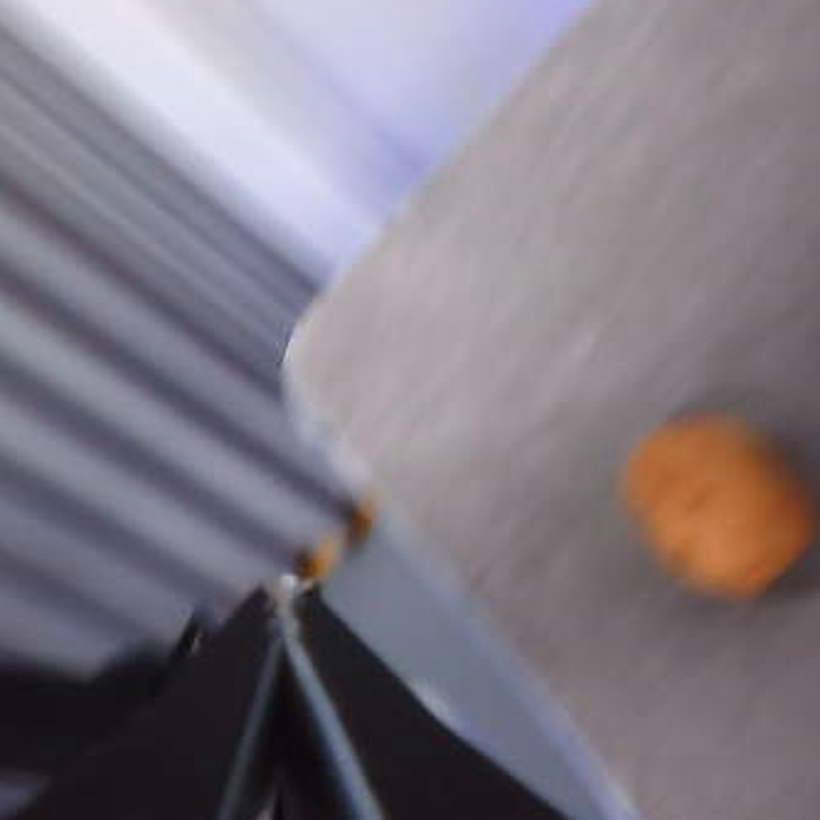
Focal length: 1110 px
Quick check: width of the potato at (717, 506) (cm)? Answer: 8.0
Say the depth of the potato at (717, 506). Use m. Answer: 0.454
